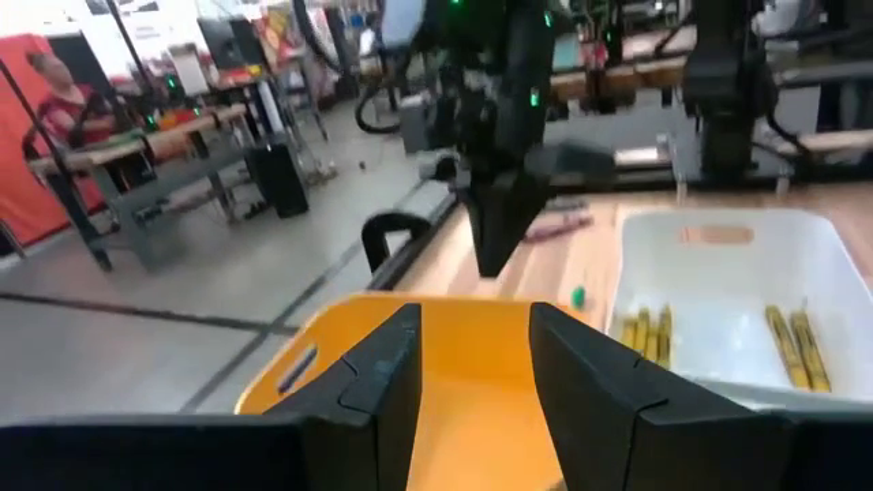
Looking down the gripper's axis, the fingertips are behind the orange bin at <483, 449> by 136 millimetres.
The remaining forward travel before the fingers are even with the small white bin at <716, 263> is 244 millimetres.
Relative to where the gripper currently aims, the orange bin at <483, 449> lies 19 millimetres right and 172 millimetres down.
For alignment with the small white bin at <716, 263>, the direction of travel is right.
